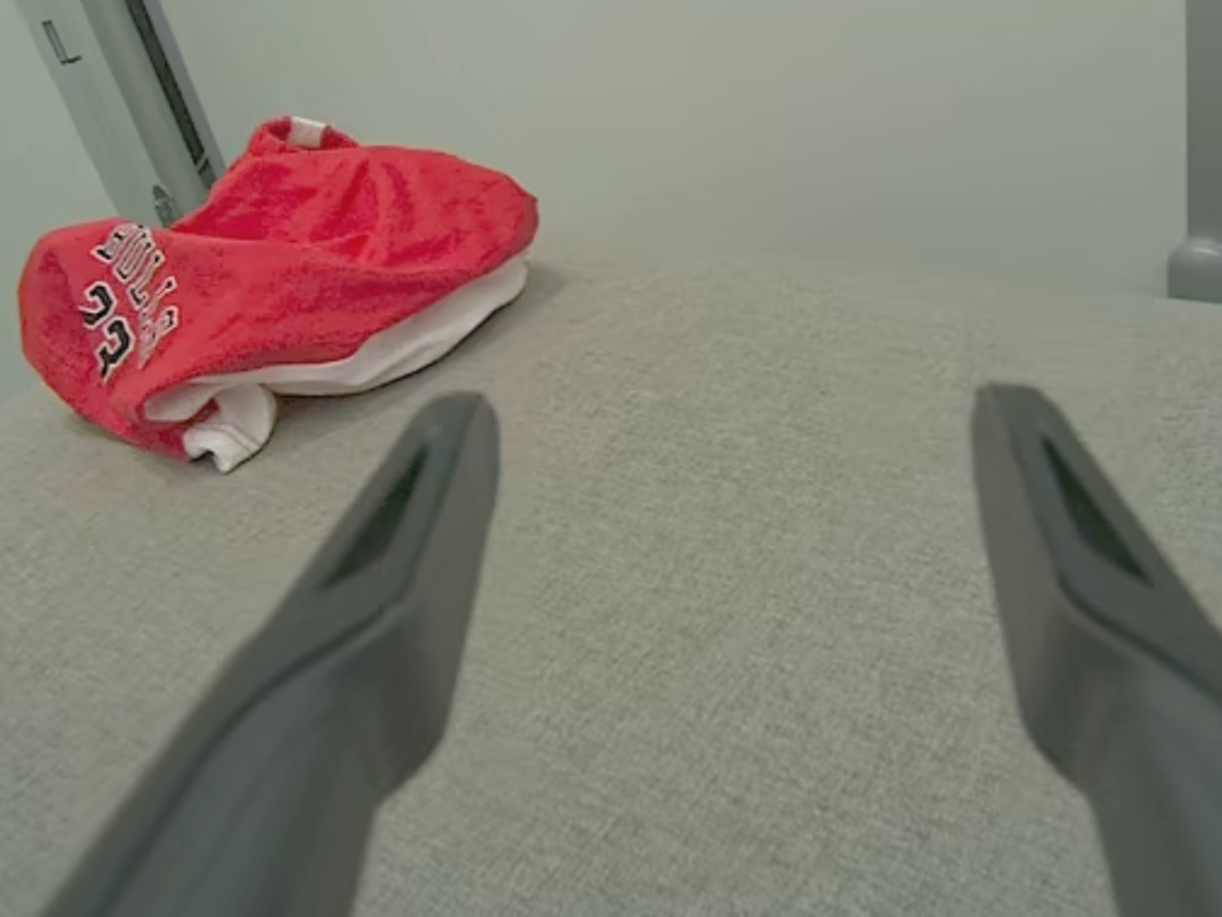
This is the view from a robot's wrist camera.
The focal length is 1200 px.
Question: Range to the garment seen at (263, 285)? Measure in cm. Just the number.
Answer: 43.8

Question: The garment seen at (263, 285) — how long is it? Measure in cm. Just the number.
Answer: 20.5

